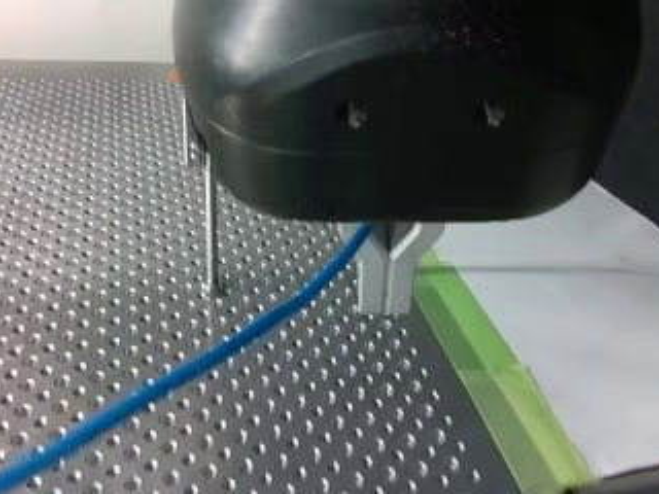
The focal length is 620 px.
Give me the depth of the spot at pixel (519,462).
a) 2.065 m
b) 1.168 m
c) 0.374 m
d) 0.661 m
c
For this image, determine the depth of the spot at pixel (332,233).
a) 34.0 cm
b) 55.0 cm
b
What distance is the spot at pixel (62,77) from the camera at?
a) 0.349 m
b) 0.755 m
b
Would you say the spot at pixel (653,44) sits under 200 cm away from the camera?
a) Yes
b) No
a
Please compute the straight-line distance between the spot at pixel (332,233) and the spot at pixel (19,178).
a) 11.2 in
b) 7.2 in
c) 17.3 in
a
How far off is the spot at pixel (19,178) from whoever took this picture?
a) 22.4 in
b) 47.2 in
a
